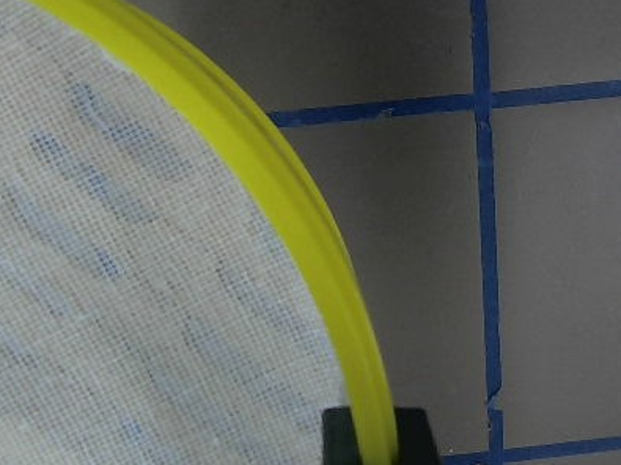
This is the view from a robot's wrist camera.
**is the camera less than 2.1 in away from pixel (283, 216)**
no

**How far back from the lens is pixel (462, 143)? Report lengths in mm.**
441 mm

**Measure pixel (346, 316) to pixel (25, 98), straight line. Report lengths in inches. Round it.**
3 in

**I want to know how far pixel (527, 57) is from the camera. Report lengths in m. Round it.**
0.43 m

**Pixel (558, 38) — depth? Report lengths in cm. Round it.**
43 cm

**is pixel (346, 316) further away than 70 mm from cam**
yes

